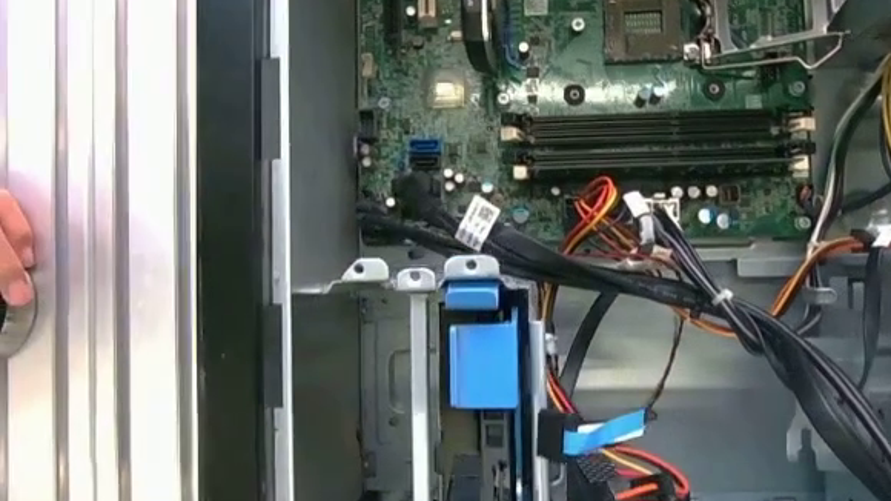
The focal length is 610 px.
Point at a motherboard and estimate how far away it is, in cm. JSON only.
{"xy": [530, 14], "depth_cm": 33.7}
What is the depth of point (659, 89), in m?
0.32
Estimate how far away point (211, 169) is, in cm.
18.3
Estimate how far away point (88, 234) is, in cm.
37.2
